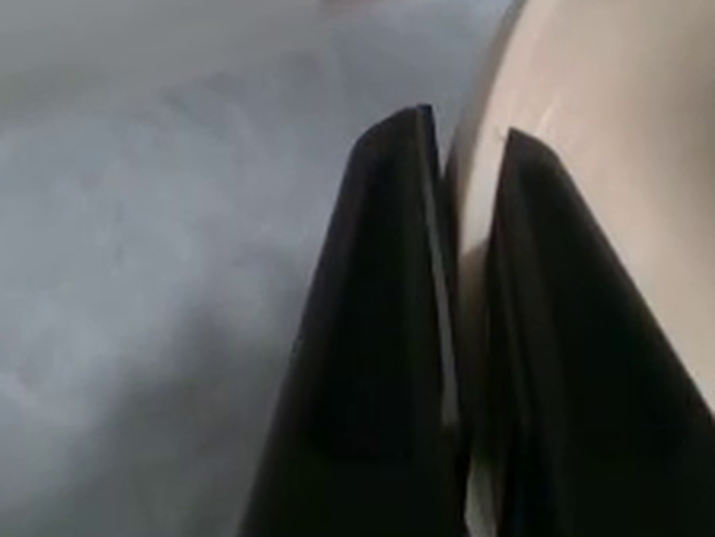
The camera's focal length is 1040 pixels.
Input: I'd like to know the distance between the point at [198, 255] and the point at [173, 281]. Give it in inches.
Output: ~0.9 inches
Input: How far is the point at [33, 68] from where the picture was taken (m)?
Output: ~0.496 metres
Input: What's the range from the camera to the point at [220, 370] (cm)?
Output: ~69.7 centimetres
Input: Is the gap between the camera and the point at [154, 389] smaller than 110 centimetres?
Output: yes
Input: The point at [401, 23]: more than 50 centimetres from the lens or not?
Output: yes
